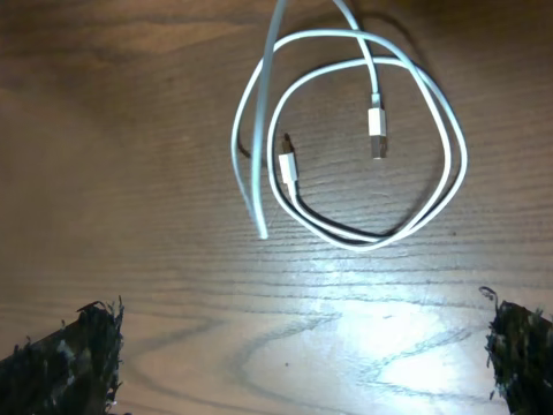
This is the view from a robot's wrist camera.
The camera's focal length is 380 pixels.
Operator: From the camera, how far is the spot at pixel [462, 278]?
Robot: 8.2 in.
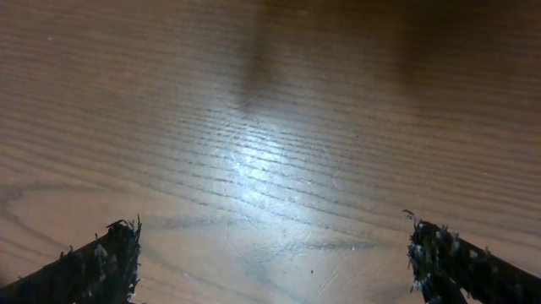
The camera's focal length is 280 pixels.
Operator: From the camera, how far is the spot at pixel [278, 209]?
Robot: 7.1 in.
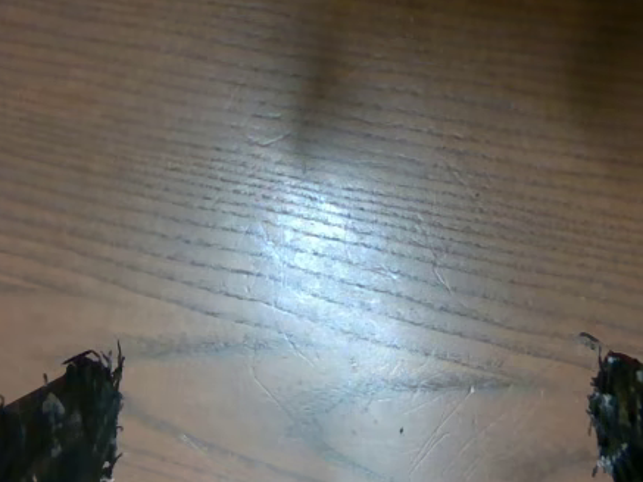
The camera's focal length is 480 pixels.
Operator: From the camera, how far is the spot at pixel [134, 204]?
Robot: 6.9 in.
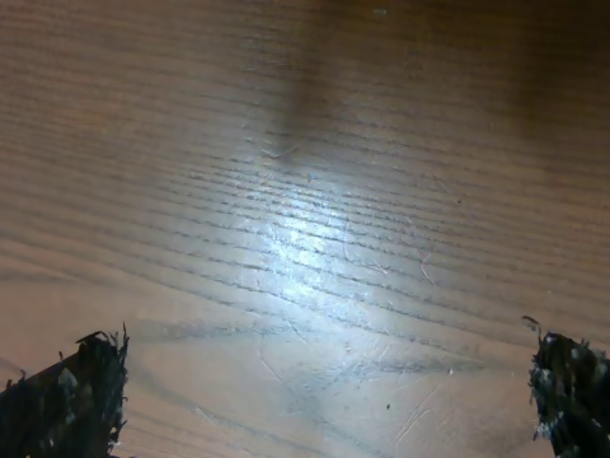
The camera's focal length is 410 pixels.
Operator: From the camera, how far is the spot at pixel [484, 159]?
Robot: 5.6 in.
